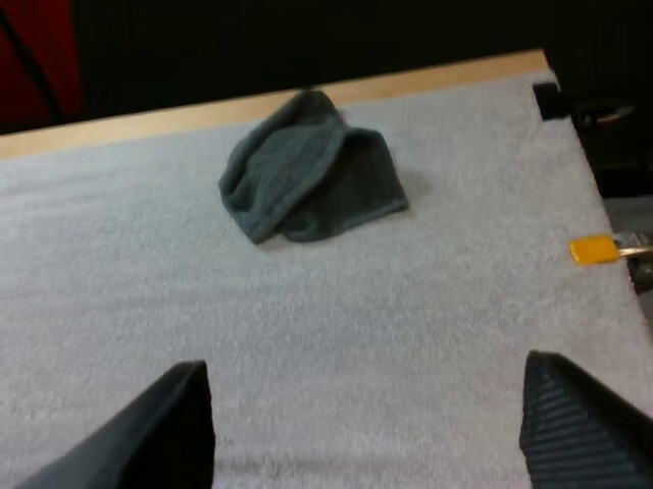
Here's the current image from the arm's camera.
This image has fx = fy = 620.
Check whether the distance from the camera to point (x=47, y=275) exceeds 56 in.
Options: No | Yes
No
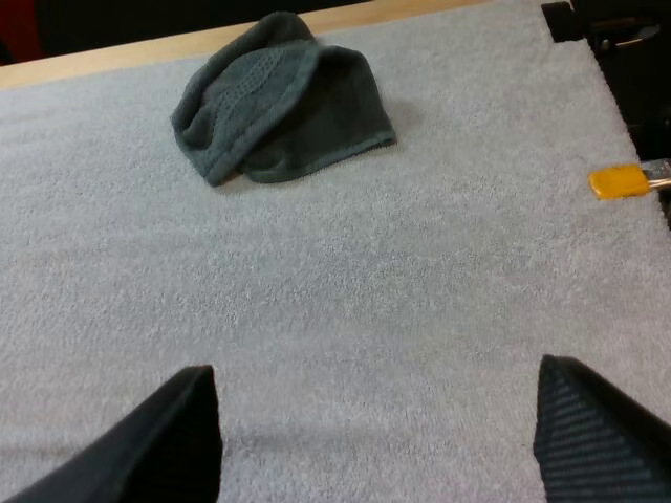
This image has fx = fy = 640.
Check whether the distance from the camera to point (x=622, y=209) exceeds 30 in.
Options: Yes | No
No
